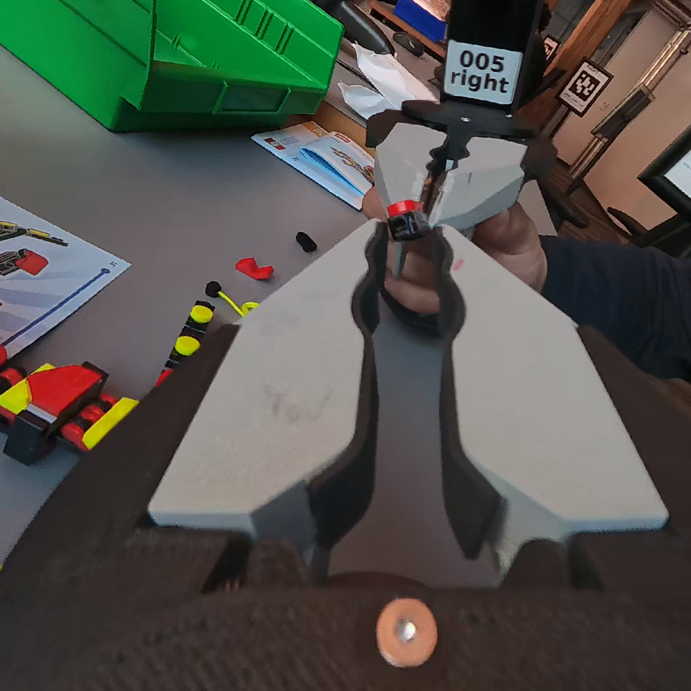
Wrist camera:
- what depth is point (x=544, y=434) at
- Maybe 7.3 cm.
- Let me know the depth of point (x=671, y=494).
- 6.5 cm or so.
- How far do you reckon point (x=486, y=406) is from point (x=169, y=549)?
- Around 4.6 cm.
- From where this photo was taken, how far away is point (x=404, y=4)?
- I'd say 235.5 cm.
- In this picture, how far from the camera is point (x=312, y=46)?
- Estimated at 42.0 cm.
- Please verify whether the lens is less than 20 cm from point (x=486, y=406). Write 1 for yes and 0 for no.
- 1
